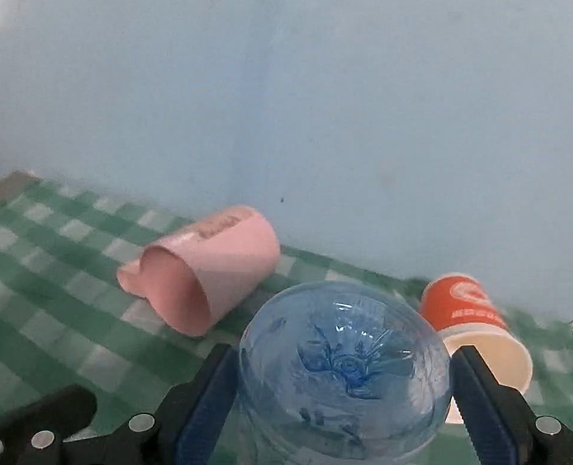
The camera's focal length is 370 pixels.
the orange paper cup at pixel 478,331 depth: 19cm
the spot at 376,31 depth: 27cm
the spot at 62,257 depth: 31cm
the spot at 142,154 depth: 38cm
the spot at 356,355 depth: 10cm
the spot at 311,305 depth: 11cm
